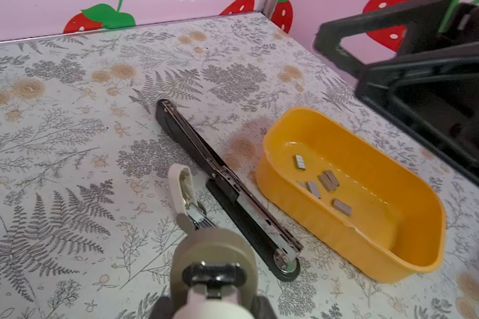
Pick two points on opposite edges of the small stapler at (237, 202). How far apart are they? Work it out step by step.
True size ≈ 28.1 cm
Edges: (156, 111), (299, 272)
Size in pixels = √((299 - 156)² + (272 - 111)²) = 215 px
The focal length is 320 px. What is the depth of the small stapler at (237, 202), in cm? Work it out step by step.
Depth = focal length × true size / size in pixels = 320 × 28.1 / 215 = 41.8 cm
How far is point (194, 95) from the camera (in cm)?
56.1
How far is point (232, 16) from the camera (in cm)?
81.8
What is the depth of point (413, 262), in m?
0.400
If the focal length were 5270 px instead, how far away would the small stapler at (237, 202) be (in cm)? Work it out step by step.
Depth = focal length × true size / size in pixels = 5270 × 28.1 / 215 = 688.8 cm
